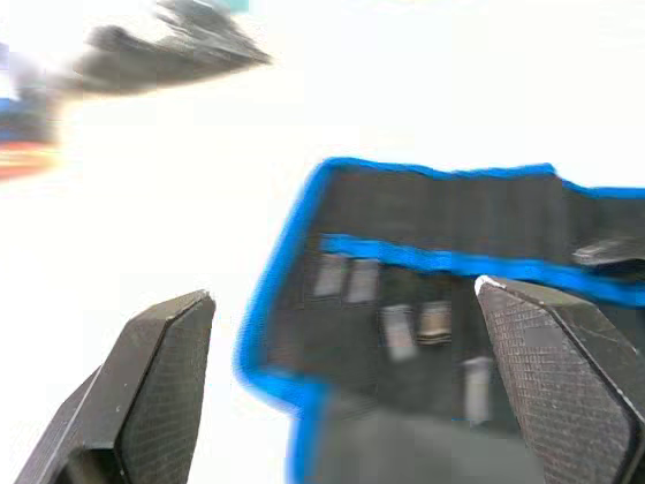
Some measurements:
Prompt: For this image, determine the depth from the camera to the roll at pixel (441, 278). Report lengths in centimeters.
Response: 21.9 cm.

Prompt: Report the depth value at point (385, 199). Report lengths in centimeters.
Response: Estimated at 26.3 cm.

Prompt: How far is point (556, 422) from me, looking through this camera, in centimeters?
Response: Approximately 7.3 cm.

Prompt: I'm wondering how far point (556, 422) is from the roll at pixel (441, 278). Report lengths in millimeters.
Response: My estimate is 147 mm.

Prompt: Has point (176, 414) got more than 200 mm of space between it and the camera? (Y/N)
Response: N

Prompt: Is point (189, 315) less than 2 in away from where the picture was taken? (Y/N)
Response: N

